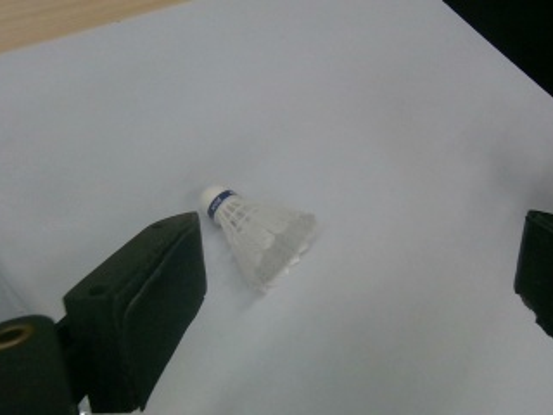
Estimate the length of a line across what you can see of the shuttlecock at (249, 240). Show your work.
Physical span ~ 4.9 cm
Opposite edges: (240, 272), (261, 201)
Apparent span = sqrt((261 - 240)**2 + (272 - 201)**2) = 74 px
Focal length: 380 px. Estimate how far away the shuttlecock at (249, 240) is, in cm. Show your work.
Depth = focal length * physical span / apparent span = 380 * 4.9 / 74 = 25.2 cm
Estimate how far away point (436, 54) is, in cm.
46.1
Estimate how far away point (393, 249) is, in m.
0.316
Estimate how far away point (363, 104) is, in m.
0.382
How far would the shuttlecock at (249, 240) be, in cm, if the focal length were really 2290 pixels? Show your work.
Depth = focal length * physical span / apparent span = 2290 * 4.9 / 74 = 151.6 cm
